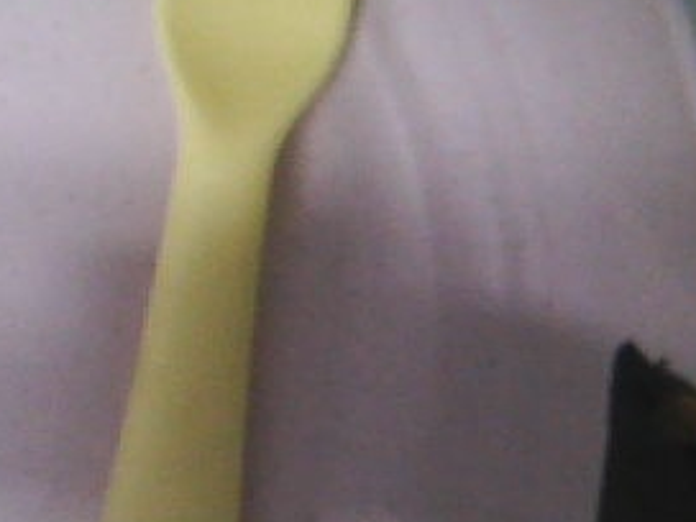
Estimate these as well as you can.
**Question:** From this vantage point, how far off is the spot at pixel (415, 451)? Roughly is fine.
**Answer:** Maybe 17 centimeters.

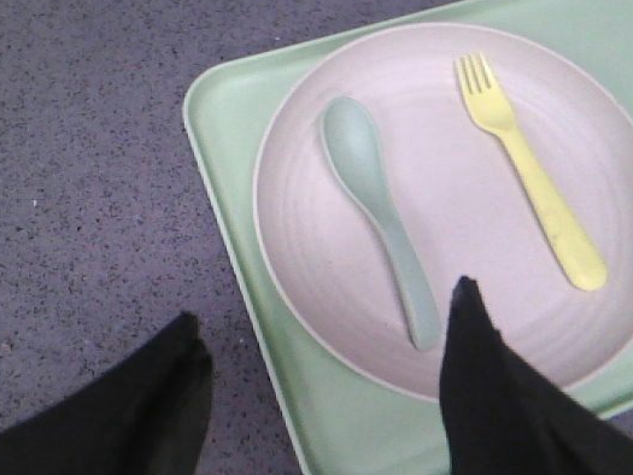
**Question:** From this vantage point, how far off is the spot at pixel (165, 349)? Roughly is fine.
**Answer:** Maybe 10 centimeters.

